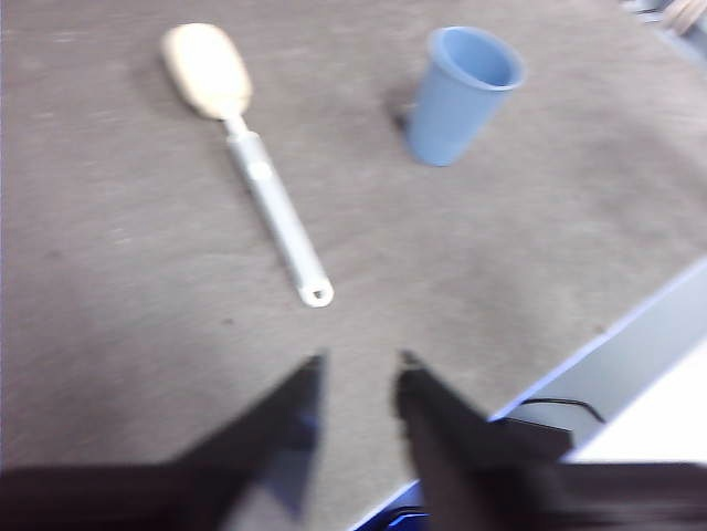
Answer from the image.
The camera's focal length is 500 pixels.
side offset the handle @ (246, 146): 95 mm to the left
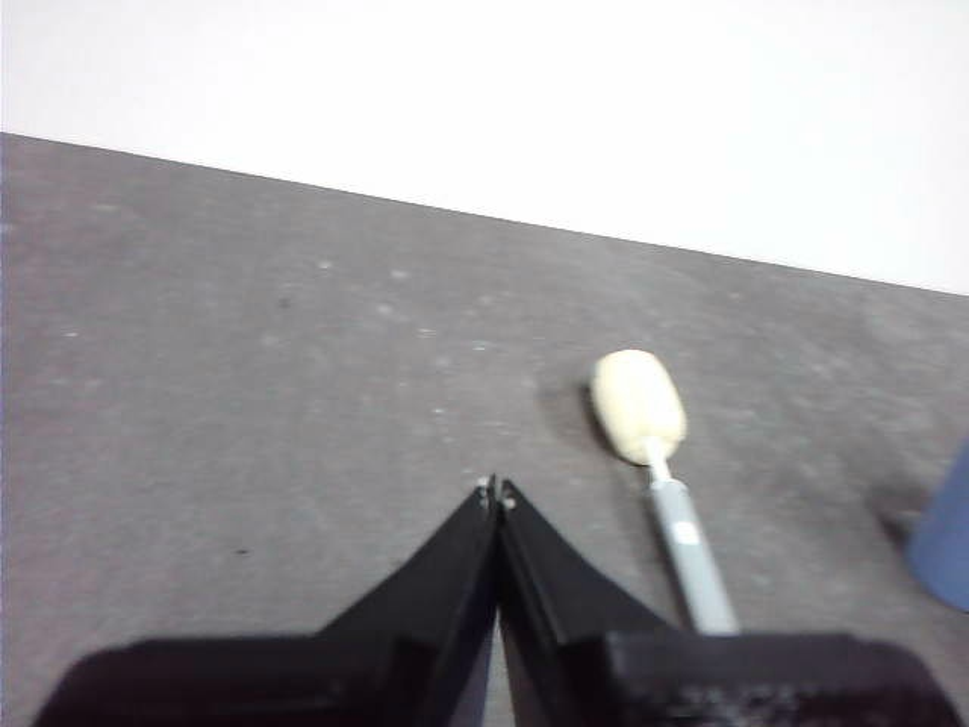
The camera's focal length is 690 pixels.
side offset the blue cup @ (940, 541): 272 mm to the right
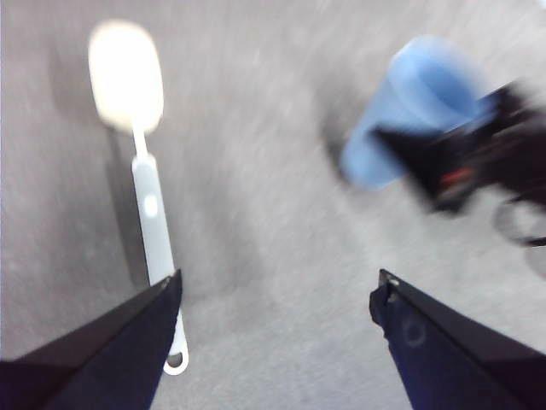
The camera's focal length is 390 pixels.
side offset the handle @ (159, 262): 91 mm to the left
